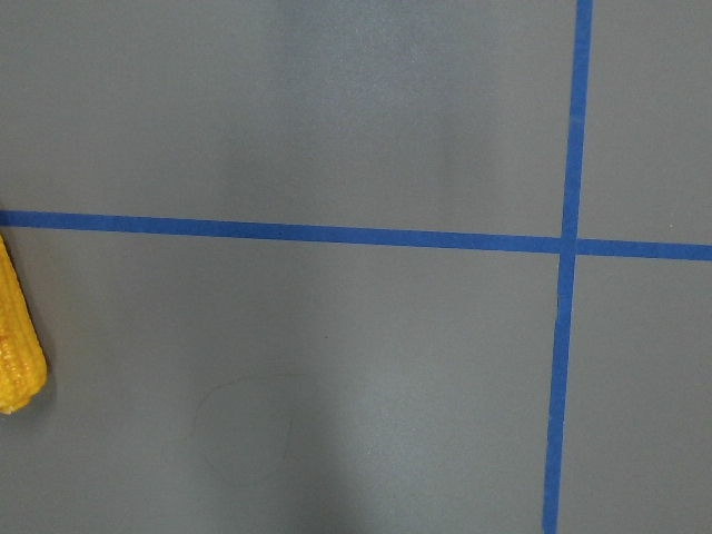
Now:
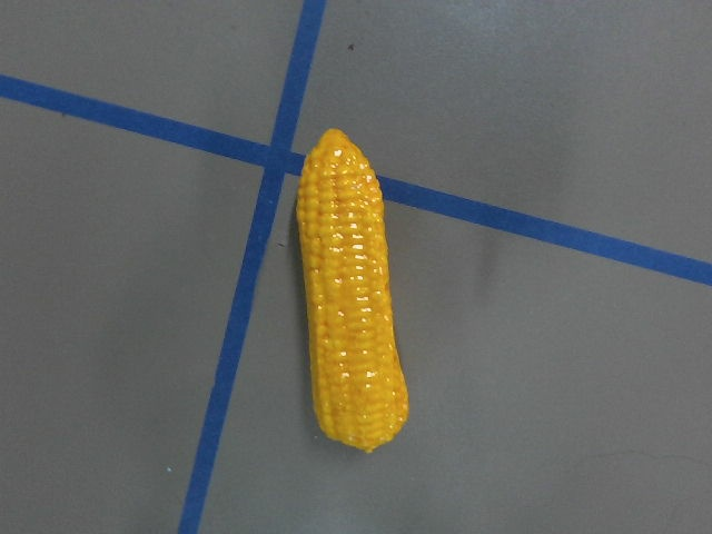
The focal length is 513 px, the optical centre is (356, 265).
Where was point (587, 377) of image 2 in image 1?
[203, 328]
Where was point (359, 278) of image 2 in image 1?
out of view
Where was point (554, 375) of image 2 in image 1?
[178, 332]
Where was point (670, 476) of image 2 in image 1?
[289, 393]
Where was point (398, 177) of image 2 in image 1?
[26, 208]
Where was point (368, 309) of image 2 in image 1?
out of view
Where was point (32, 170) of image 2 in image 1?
out of view
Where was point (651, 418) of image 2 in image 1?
[260, 350]
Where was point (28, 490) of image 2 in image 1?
out of view
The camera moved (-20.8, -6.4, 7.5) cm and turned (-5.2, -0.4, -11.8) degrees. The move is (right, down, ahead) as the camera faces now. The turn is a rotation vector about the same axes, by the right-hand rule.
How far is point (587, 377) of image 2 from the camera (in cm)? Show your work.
Same point in image 1: (203, 328)
Lens distortion: small
Corrected for the turn = (203, 328) rotated by (5.2, 0.4, 11.8) degrees = (203, 249)
Parallax in x = 203 - 587 = -384 px
Pixels from centre = 203 - 356 = -153 px
Depth = (focal length · move right - pixels from centre · move ahead) / parallax = (513 · (-20.8) - (-153) · 7.5) / (-384) = (-10670.4 - (-1147.5)) / (-384) = -9522.9 / (-384) = 24.8 cm
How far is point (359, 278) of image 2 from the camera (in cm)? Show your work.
Same point in image 1: out of view, so can't triangulate
Depth by eye ≈ 20.5 cm
